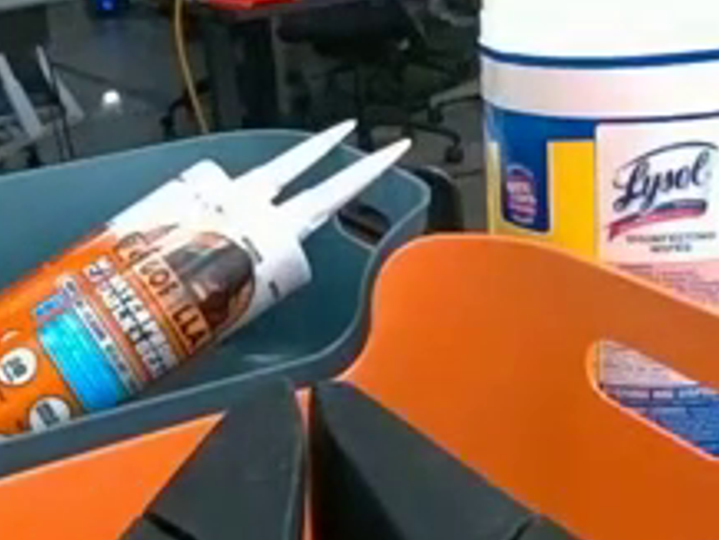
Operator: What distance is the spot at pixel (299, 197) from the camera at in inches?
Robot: 19 in
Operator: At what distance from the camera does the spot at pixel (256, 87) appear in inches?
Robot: 129 in
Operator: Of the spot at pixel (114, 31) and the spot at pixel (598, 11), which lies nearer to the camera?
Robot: The spot at pixel (598, 11)
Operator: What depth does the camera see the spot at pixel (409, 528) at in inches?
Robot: 3 in
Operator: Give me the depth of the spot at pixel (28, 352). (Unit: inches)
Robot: 16 in
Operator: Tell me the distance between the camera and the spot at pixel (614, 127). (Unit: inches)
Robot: 15 in
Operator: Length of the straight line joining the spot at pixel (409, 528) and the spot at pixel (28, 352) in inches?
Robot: 14 in
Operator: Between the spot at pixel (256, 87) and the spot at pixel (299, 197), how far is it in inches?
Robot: 112 in
